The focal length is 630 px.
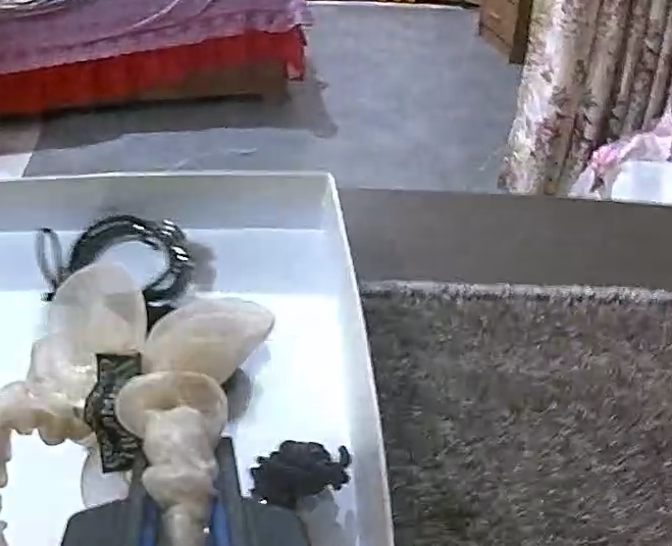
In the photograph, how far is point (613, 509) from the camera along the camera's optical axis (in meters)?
0.225

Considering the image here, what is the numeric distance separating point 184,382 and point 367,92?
91.12 inches

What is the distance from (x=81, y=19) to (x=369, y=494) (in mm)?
1963

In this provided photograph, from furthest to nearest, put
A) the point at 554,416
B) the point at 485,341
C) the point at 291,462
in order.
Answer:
the point at 485,341
the point at 554,416
the point at 291,462

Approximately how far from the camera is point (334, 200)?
0.299 metres

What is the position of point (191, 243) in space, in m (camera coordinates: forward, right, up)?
(0.317, -0.074, 0.015)

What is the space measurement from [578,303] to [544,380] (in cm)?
6.1

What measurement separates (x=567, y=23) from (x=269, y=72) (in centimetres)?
106.0

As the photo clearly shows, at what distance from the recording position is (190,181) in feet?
1.009

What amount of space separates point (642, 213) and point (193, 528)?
400 mm

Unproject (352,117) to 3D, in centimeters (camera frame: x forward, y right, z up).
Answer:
(213.9, 7.0, 53.3)

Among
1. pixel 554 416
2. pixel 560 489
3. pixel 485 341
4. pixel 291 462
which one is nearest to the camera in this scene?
pixel 291 462

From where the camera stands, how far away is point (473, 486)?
9.05 inches

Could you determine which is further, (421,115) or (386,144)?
(421,115)

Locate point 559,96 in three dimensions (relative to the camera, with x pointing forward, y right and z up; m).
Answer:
(1.461, 0.575, 0.430)

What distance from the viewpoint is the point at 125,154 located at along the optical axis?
6.057 feet

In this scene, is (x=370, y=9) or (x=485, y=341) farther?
(x=370, y=9)

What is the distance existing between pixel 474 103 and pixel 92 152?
4.656 ft

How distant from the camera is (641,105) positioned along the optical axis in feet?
4.899

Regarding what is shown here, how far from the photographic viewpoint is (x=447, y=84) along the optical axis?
8.071 ft

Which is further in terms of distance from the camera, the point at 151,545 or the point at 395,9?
the point at 395,9

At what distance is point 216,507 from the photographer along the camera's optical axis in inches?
3.86

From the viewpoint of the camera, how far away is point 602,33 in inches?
53.69
